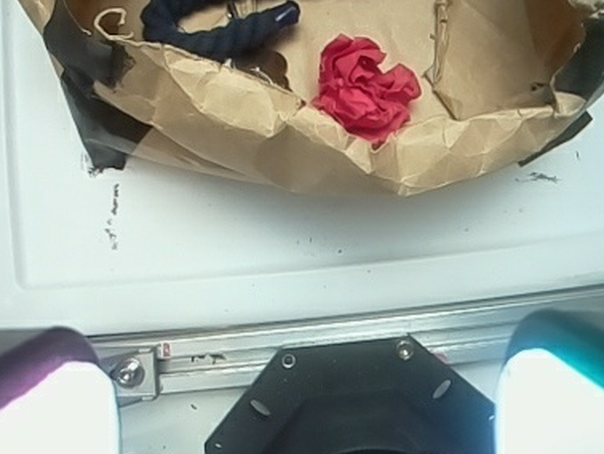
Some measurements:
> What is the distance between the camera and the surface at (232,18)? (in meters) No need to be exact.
Approximately 0.28 m.
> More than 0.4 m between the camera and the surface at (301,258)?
No
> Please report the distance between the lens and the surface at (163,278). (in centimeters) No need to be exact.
Approximately 29 cm.
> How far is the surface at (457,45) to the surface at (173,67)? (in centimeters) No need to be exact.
Around 18 cm.
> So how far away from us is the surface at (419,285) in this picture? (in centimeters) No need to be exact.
Looks like 29 cm.
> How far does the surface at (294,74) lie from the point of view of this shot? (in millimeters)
Estimated at 289 mm.
